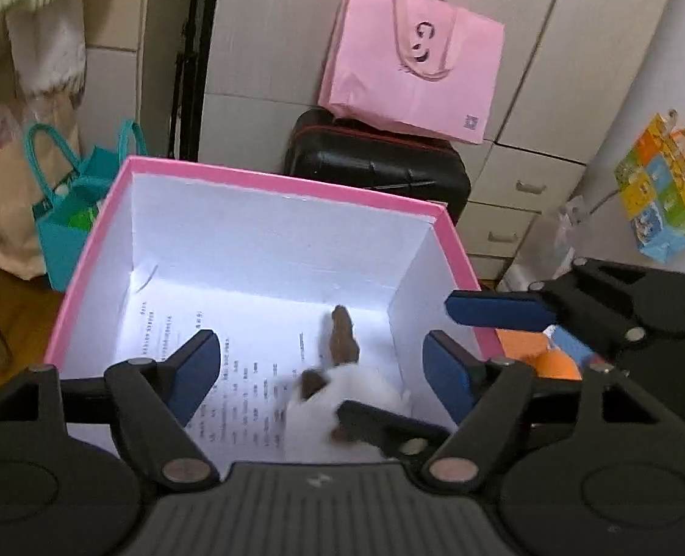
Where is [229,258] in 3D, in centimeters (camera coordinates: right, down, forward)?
(-7.8, -1.3, 30.7)

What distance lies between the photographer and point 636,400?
79 millimetres

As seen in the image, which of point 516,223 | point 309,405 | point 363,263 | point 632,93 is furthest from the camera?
point 516,223

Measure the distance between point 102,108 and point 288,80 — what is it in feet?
1.629

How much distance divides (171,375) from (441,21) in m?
0.844

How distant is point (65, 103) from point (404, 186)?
0.771 metres

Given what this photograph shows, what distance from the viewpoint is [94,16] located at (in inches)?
31.05

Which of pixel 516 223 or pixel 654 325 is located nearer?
pixel 654 325

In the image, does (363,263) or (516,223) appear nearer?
(363,263)

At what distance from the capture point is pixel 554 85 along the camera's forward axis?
3.120ft

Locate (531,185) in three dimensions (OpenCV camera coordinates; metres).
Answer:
(0.534, -0.250, 1.181)

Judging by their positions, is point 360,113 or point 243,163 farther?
point 243,163

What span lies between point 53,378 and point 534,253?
1.368 meters

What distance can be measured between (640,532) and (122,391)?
0.318 feet

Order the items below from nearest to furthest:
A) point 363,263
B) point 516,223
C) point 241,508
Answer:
point 241,508, point 363,263, point 516,223

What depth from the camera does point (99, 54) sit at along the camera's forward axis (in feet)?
2.824

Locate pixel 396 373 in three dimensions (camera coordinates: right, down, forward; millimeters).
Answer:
(40, 70, 326)

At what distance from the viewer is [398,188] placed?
2.747 ft

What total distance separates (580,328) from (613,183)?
3.746 ft

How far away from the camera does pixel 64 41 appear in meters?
0.756

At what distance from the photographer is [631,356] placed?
13.5cm

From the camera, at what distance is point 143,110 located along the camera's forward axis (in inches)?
39.43

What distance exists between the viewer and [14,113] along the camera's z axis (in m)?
0.736
